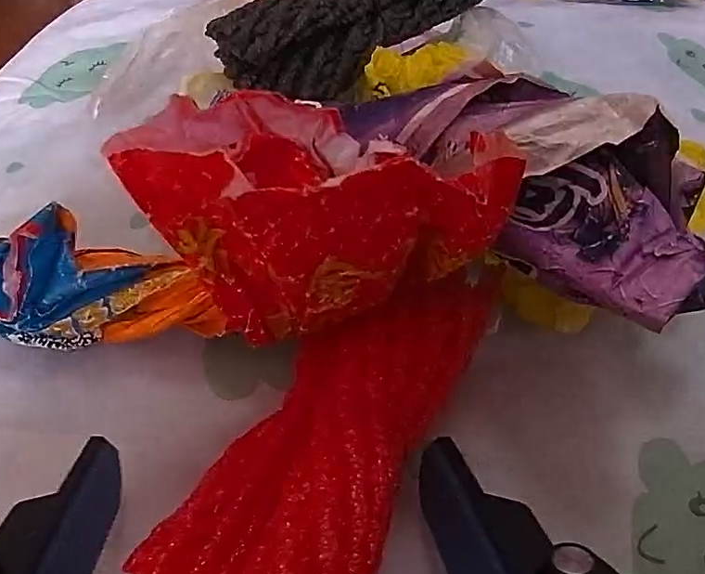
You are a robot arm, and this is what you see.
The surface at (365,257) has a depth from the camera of 10.4 cm.
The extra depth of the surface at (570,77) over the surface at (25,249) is 12.0 cm.
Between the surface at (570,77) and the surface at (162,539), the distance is 25.3 cm.
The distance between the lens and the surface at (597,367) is 14.6 cm.
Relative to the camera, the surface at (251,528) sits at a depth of 9.6 cm.
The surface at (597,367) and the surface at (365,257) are 8.2 cm apart.
